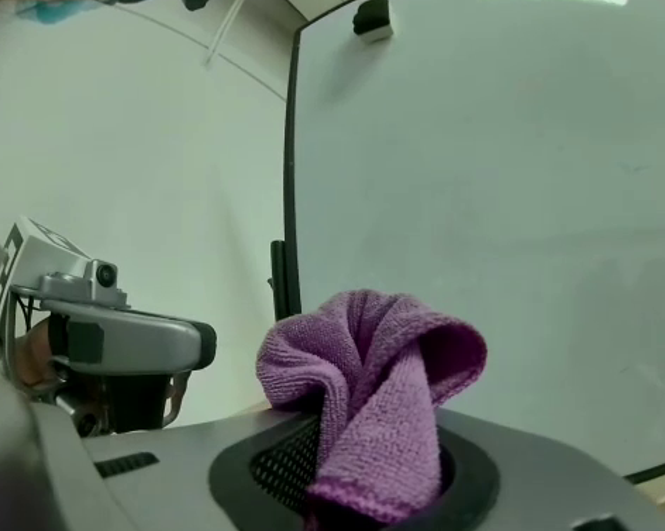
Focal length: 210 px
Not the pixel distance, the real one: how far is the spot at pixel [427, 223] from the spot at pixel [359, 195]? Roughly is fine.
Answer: The distance of the spot at pixel [427, 223] from the spot at pixel [359, 195] is about 8 cm.
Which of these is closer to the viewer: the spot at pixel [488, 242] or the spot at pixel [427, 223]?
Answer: In this photo, of the spot at pixel [488, 242] and the spot at pixel [427, 223], the one closer to the camera is the spot at pixel [488, 242].
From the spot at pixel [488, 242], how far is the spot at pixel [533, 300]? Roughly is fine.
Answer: Taking depth into account, the spot at pixel [488, 242] and the spot at pixel [533, 300] are 6 cm apart.
